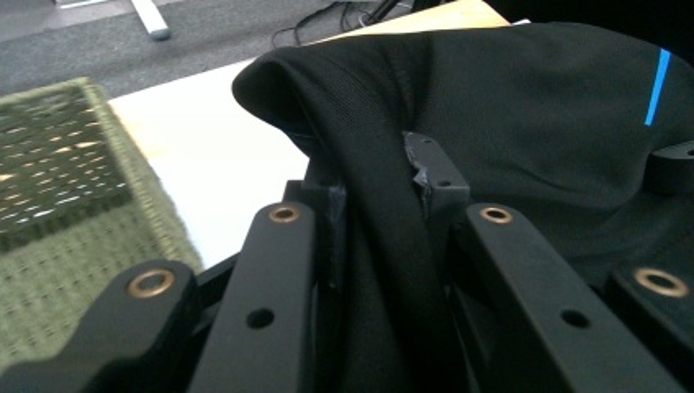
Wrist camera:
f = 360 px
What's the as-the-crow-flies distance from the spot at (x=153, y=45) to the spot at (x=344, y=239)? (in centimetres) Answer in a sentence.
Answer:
The 3D distance between the spot at (x=153, y=45) and the spot at (x=344, y=239) comes to 145.2 centimetres.
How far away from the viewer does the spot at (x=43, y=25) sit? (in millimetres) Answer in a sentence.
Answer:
The distance from the camera to the spot at (x=43, y=25) is 1203 millimetres.
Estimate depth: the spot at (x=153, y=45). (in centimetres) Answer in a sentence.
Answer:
The camera sees the spot at (x=153, y=45) at a depth of 124.7 centimetres.
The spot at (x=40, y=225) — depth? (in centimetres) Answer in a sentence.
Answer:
Relative to the camera, the spot at (x=40, y=225) sits at a depth of 27.0 centimetres.
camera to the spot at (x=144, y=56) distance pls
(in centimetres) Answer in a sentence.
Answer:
From the lens, the spot at (x=144, y=56) is about 121.4 centimetres away.
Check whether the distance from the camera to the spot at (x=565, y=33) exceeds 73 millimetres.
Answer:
Yes
